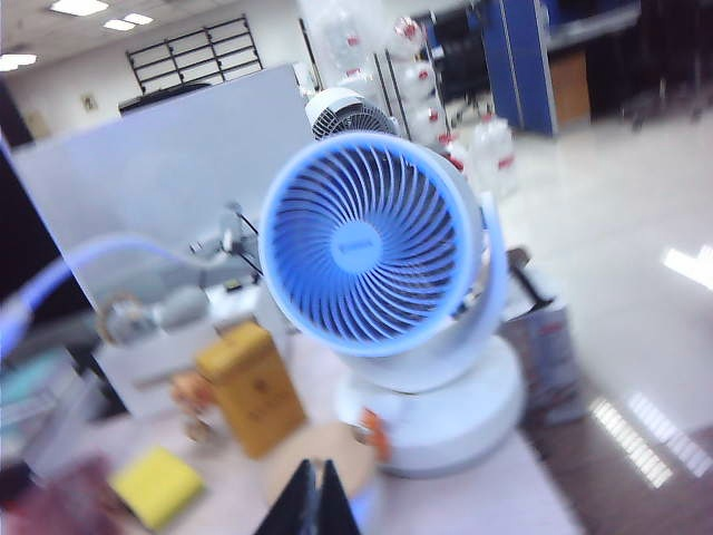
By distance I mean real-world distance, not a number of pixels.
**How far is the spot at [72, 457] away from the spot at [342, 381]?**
roughly 0.44 meters

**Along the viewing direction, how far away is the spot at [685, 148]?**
roughly 3.28 meters

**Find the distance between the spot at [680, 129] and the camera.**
roughly 3.63 meters

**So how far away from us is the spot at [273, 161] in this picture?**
roughly 1.00 meters

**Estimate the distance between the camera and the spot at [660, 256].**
roughly 2.21 meters

